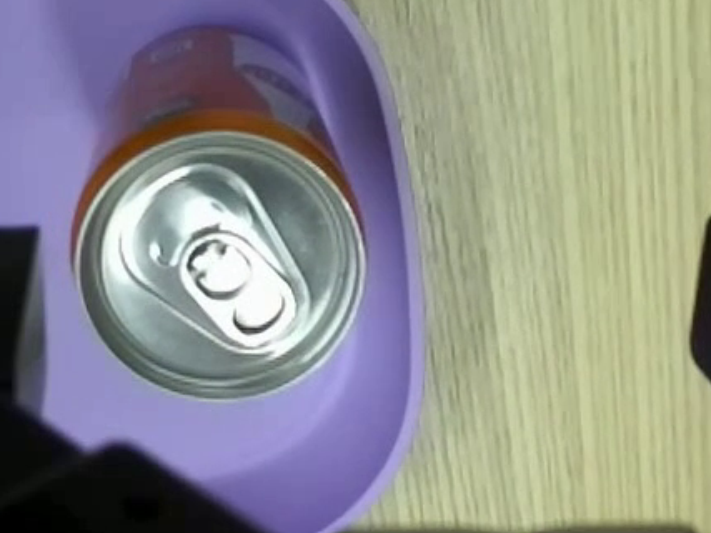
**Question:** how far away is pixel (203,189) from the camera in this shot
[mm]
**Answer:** About 224mm.

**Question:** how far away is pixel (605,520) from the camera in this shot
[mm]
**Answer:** About 389mm.

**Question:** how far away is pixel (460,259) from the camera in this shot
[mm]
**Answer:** About 353mm.

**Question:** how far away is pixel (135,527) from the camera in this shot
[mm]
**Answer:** About 91mm.

